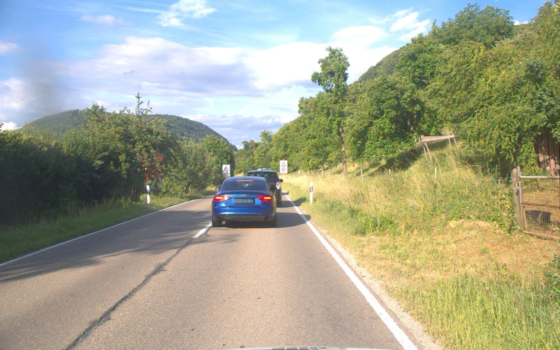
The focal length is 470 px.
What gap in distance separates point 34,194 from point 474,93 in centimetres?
1749

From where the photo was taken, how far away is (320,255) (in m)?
8.69

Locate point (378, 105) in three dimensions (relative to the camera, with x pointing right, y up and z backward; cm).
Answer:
(589, 395, -2944)

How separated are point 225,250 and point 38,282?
3.53 m

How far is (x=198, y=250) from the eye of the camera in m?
9.22

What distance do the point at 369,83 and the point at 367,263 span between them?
2347 cm

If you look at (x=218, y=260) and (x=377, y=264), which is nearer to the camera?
(x=377, y=264)

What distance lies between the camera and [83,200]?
24.4 metres

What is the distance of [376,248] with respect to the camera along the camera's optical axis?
367 inches

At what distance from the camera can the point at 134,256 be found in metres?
8.69

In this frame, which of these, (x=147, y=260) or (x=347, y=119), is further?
(x=347, y=119)

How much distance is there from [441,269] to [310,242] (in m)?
3.56

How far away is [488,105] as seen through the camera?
16765mm

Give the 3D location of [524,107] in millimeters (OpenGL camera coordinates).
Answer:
(7564, 1931, -14821)

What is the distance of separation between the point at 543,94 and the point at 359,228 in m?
8.24

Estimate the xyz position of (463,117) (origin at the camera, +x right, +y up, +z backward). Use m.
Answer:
(6.79, 1.96, -17.86)

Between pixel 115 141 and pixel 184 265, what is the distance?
19304mm

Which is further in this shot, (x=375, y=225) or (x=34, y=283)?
(x=375, y=225)

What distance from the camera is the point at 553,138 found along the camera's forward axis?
1725 cm

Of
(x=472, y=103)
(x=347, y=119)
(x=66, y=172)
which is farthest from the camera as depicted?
(x=347, y=119)

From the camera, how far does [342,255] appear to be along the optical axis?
8872 millimetres

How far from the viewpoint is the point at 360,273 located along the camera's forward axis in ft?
24.1

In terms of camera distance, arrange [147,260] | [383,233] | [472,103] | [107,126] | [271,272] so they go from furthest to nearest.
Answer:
[107,126], [472,103], [383,233], [147,260], [271,272]
